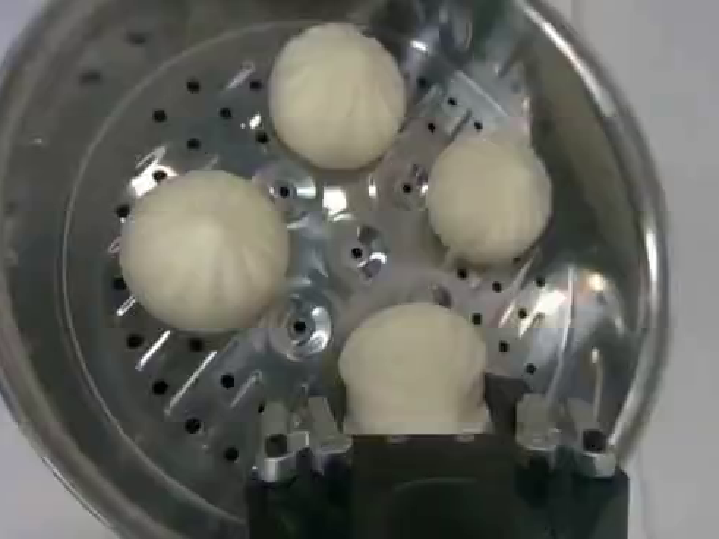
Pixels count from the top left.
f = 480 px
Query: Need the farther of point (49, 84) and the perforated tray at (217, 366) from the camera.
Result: It would be the perforated tray at (217, 366).
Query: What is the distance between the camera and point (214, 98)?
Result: 26.4 centimeters or so.
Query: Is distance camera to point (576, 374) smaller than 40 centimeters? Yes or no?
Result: yes
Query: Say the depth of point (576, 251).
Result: It's roughly 26.5 centimeters from the lens.
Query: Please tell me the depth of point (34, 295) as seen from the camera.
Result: 19.6 centimeters.
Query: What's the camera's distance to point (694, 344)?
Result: 36.6 centimeters or so.
